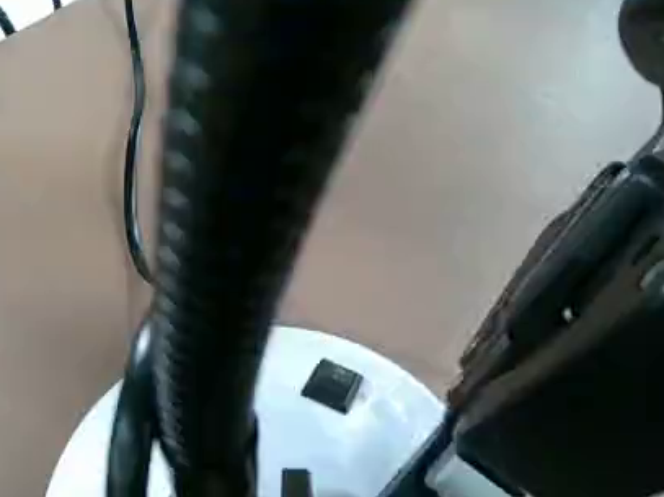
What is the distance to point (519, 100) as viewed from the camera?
0.379m

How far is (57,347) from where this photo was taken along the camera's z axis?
0.739 feet

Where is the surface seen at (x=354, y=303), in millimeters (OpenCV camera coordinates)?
(9, 23, 262)

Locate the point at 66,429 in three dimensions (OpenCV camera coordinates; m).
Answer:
(-0.091, 0.062, 0.205)

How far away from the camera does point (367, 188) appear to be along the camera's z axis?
1.018ft

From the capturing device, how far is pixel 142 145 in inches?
12.11

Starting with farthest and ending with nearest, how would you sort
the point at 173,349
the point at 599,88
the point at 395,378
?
1. the point at 599,88
2. the point at 395,378
3. the point at 173,349

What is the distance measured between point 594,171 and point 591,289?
255 millimetres

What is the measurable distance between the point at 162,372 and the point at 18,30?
36.8 cm

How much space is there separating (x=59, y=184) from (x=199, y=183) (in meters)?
0.263

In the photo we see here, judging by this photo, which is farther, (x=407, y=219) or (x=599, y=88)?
(x=599, y=88)

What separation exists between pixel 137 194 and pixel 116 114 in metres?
0.059

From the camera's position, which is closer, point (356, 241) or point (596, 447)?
point (596, 447)

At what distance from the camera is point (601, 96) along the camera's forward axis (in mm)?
393

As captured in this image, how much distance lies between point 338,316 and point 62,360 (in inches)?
4.22

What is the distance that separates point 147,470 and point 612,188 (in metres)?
0.090

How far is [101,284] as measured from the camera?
24.8 centimetres

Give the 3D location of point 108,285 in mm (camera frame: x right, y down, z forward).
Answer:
(-90, 15, 248)

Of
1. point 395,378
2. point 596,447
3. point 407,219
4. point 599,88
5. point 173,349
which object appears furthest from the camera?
point 599,88

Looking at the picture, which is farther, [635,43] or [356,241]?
[356,241]

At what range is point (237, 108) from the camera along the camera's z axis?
0.133ft

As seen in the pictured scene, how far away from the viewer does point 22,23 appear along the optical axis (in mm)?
368

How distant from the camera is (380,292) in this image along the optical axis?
268 millimetres
